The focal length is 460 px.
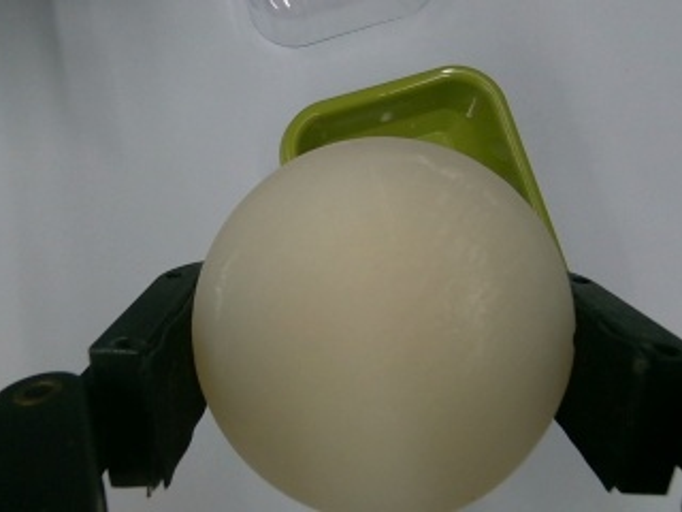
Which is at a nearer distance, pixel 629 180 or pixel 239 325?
pixel 239 325

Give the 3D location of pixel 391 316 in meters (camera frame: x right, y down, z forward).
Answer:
(0.007, 0.009, 0.070)

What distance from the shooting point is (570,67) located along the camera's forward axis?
22.9 cm

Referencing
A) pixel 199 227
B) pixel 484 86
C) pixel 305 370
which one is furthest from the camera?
pixel 199 227

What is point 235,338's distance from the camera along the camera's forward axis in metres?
0.073

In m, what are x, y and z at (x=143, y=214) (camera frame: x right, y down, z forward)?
(-0.094, -0.020, 0.216)

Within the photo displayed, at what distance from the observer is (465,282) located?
0.071 meters

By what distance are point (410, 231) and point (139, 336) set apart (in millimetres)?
43

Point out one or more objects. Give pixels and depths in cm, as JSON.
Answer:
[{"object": "green soap dish", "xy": [499, 118], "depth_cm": 18.6}, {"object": "cream soap ball", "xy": [384, 321], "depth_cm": 7.0}]

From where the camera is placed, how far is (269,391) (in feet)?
0.241

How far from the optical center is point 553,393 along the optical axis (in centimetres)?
8.0

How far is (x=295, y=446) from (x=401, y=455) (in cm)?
1.7

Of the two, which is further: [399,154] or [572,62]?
[572,62]

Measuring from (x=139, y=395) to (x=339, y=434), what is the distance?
30mm

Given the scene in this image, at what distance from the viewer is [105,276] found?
0.694 feet

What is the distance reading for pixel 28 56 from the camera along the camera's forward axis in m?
0.227

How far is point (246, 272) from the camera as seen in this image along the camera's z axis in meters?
0.073

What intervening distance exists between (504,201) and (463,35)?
7.40 inches
